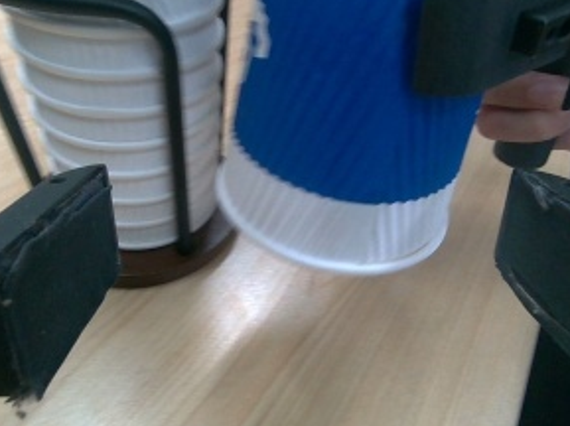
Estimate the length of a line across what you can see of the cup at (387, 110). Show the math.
Real size ≈ 5.6 cm
Endpoints: (244, 80), (470, 128)
Apparent size = √((470 - 244)² + (128 - 80)²) = 231 px
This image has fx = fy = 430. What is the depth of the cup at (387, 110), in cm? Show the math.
Depth = focal length · real size / apparent size = 430 · 5.6 / 231 = 10.4 cm
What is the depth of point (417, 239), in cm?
11.6
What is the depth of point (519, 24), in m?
0.081
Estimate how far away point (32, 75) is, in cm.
15.1
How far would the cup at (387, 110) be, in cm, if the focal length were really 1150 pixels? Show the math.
Depth = focal length · real size / apparent size = 1150 · 5.6 / 231 = 27.9 cm
